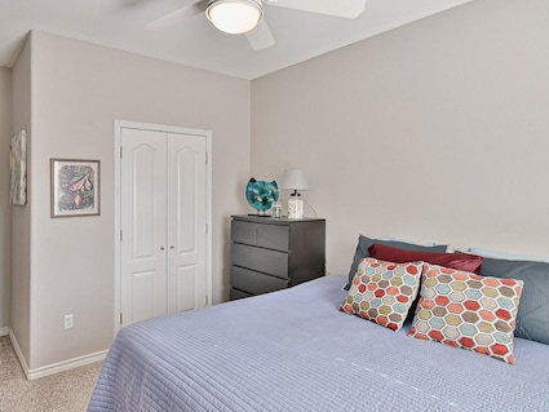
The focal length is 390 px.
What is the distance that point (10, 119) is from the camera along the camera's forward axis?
3.44 meters

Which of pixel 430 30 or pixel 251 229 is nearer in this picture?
pixel 430 30

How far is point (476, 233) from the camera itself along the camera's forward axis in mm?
2621

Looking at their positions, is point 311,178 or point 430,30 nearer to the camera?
point 430,30

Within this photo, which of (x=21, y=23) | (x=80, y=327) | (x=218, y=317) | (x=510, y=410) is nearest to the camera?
(x=510, y=410)

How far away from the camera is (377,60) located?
3.05 metres

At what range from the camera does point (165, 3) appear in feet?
7.70

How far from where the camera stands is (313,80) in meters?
3.54

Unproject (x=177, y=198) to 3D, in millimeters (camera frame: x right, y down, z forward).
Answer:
(-922, -76, 3607)

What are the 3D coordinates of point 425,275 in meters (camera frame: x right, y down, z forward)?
(0.76, 0.35, 2.15)

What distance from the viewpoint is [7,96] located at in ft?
11.3

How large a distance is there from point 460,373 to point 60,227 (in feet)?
8.83

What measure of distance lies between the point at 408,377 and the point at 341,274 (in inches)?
70.7

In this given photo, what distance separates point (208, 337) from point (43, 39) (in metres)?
2.52

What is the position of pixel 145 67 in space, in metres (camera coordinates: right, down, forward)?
(-1.17, -1.25, 3.33)

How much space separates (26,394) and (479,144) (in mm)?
3368

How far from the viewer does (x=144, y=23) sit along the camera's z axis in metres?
2.68

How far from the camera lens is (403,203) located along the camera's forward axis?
9.71 feet

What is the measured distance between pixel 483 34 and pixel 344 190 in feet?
4.69

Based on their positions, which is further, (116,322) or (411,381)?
(116,322)

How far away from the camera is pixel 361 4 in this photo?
178 cm

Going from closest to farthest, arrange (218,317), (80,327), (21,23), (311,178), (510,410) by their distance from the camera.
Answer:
(510,410), (218,317), (21,23), (80,327), (311,178)

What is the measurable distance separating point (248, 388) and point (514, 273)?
1.44 m
